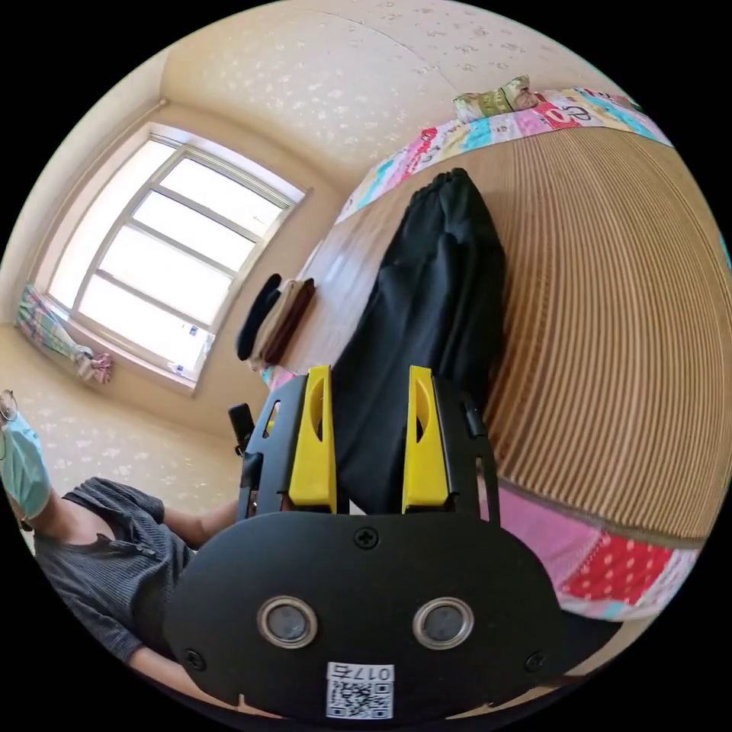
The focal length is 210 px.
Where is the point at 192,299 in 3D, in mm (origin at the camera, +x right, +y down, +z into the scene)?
(-1382, -583, 1352)

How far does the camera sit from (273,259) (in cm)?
151.0

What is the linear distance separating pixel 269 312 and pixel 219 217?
145.5 cm

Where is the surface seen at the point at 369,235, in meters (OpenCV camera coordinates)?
(0.020, -0.467, 0.656)

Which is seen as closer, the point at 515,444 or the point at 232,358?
the point at 515,444

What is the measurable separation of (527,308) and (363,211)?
0.973m

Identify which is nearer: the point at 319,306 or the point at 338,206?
the point at 319,306

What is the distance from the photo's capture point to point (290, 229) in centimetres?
151.2

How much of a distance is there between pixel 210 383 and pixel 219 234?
1246 mm

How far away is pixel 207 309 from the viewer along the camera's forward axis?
143.9 cm

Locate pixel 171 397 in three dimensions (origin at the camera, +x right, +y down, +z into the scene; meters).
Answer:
(-1.506, 0.203, 1.282)

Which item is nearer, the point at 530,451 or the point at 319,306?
the point at 530,451

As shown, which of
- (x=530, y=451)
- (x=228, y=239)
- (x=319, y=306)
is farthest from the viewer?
(x=228, y=239)

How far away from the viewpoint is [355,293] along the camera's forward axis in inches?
21.62

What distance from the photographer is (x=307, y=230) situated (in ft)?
5.184

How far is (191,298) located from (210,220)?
2.269ft

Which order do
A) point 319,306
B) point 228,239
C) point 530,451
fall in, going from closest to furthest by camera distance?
point 530,451
point 319,306
point 228,239

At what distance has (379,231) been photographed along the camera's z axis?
0.613 metres

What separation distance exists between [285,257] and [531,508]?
1942mm

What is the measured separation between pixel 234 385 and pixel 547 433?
6.135 feet

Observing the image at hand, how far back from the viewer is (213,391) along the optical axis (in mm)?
1481

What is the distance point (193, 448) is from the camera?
1203mm

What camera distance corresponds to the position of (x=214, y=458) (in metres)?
1.268
